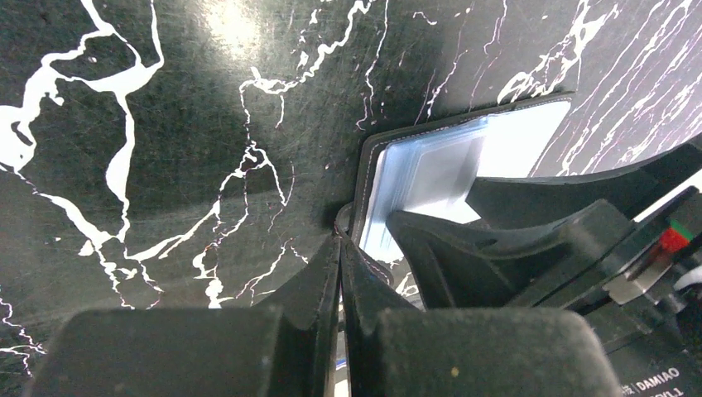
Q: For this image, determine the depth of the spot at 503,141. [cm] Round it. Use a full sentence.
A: The camera sees the spot at 503,141 at a depth of 22 centimeters.
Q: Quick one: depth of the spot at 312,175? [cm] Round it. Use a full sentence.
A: The spot at 312,175 sits 17 centimeters from the camera.
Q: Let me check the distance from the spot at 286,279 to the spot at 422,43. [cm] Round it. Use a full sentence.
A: The Euclidean distance from the spot at 286,279 to the spot at 422,43 measures 15 centimeters.
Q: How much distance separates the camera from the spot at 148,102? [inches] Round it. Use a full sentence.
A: From the lens, the spot at 148,102 is about 4 inches away.
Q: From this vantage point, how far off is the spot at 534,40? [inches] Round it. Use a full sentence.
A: Seen from the camera, the spot at 534,40 lies at a depth of 7 inches.
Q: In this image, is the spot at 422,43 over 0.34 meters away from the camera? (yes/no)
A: no
